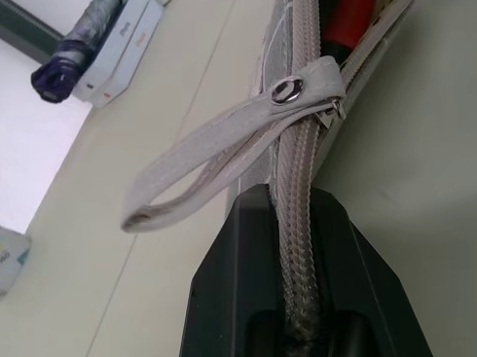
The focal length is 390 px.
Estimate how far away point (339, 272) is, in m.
0.061
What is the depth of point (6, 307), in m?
0.471
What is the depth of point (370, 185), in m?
0.155
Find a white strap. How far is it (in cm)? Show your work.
Pixel: (232, 141)
Endpoints: (210, 120), (247, 169)
Size in pixels = √((247 − 210)² + (169 − 120)²) = 61 px
True size ≈ 1.4 cm
Distance = focal length × true size / size in pixels = 390 × 1.4 / 61 = 9.0 cm
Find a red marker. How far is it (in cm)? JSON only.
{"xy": [348, 22], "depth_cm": 12.9}
